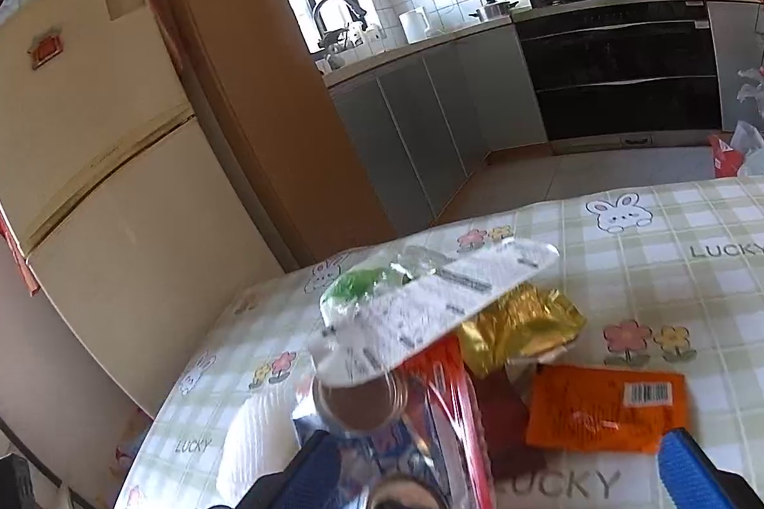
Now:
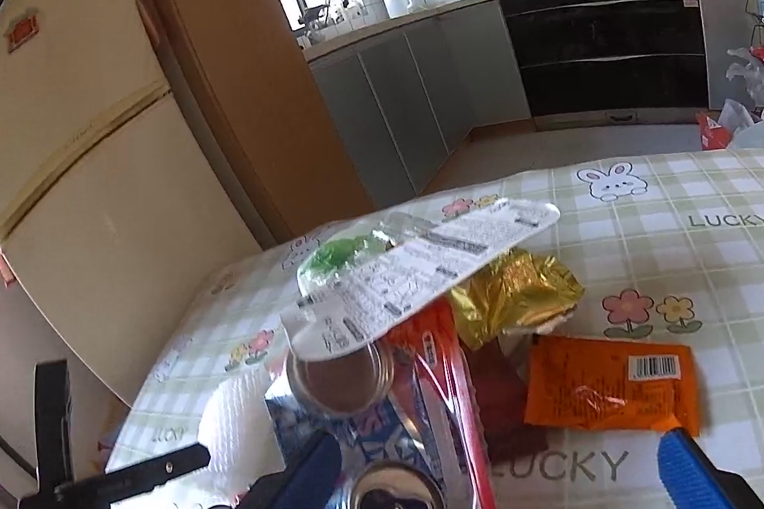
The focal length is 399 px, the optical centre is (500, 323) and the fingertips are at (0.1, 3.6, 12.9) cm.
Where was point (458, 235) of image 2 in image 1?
[467, 273]
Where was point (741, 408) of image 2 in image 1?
[729, 432]
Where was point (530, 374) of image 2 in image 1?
[532, 400]
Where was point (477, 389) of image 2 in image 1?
[482, 413]
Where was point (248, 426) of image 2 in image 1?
[272, 440]
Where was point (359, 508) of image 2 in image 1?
out of view
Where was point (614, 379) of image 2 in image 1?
[610, 404]
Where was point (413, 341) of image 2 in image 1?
[425, 370]
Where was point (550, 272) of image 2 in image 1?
[554, 305]
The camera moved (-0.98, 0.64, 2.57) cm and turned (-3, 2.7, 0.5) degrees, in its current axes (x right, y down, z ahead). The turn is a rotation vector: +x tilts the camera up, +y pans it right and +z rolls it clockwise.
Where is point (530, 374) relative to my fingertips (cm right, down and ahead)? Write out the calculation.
Same point in image 1: (532, 400)
Lens distortion: small
With the camera's turn undone = (532, 400) rotated by (3, -2.7, -0.5) degrees = (514, 378)
Shift in x = 514 - 530 = -16 px
Pixels from centre = 514 - 500 = 14 px
Depth = (focal length · move right - pixels from centre · move ahead) / shift = (399 · (-0.98) - 14 · 2.57) / (-16) = (-391.02 - 35.98) / (-16) = -427 / (-16) = 26.7 cm
Right of the camera = (x - centre x) · depth / focal length = (530 - 500) · 26.7 / 399 = 2.0 cm
Down from the camera = (y - centre y) · depth / focal length = (374 - 323) · 26.7 / 399 = 3.4 cm
Offset = (right, down, depth) - fingertips = (2.0, 3.4, 26.7) - (0.1, 3.6, 12.9) = (1.9, -0.2, 13.8) cm
Would the fingertips close on that exact spot? no
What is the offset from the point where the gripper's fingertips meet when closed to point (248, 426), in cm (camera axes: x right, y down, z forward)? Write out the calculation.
Same point in image 1: (272, 440)
Lens distortion: too large to triangulate
Estimated depth ≈ 28.2 cm
Right of the camera ≈ -21.5 cm
Down from the camera ≈ 8.7 cm
Offset = (right, down, depth) - fingertips = (-21.5, 8.7, 28.2) - (0.1, 3.6, 12.9) = (-21.6, 5.1, 15.3) cm
Would the fingertips close on that exact spot? no
